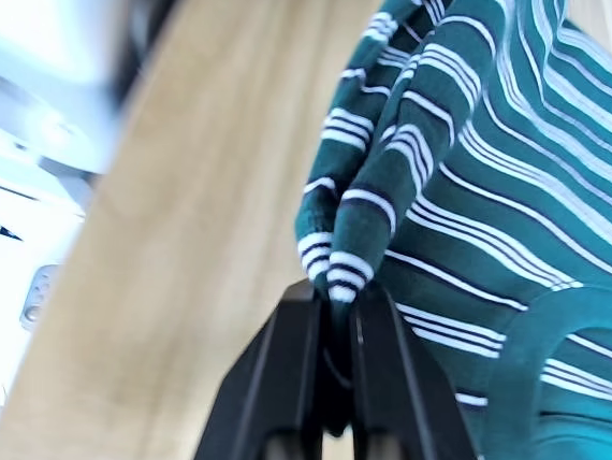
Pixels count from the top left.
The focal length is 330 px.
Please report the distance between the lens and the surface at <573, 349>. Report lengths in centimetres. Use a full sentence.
Relative to the camera, the surface at <573, 349> sits at a depth of 14.5 cm.
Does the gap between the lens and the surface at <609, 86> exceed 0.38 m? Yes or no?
No.
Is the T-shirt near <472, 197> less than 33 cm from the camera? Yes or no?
Yes.
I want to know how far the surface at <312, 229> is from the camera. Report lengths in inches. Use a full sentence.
The distance from the camera to the surface at <312, 229> is 3.3 in.
